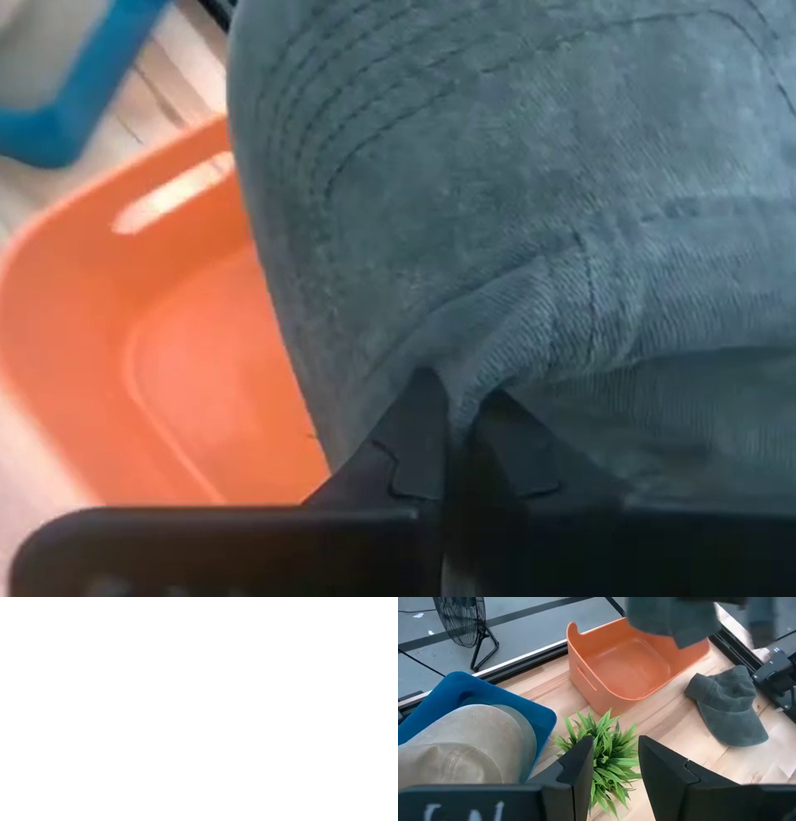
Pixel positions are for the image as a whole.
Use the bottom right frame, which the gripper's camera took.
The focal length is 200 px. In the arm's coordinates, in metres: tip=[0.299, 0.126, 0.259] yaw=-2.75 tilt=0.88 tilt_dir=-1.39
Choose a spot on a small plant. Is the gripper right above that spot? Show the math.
Small plant: at (600, 752)
Going straight down, the gripper lands at: (565, 798)
Offset right in the image ≈ 0.026 m
Offset up in the image ≈ 0.042 m
Image right, in the arm's axes = (cos(yaw), sin(yaw)) = (cos(-2.75), sin(-2.75)) = (-0.924, -0.382)
Image up, in the arm's axes = (-sin(yaw), cos(yaw)) = (0.382, -0.924)
Move = offset right * image right + offset up * image up = 0.026 * (-0.924, -0.382) + 0.042 * (0.382, -0.924) = (-0.008, -0.049) m
New position = tip + move = (0.299, 0.126) + (-0.008, -0.049) = (0.291, 0.077) m
Length of the move = sqrt((-0.008)^2 + (-0.049)^2) = 0.050 m
Lined up (within 0.02 m)? 0.050 >= 0.02, so no
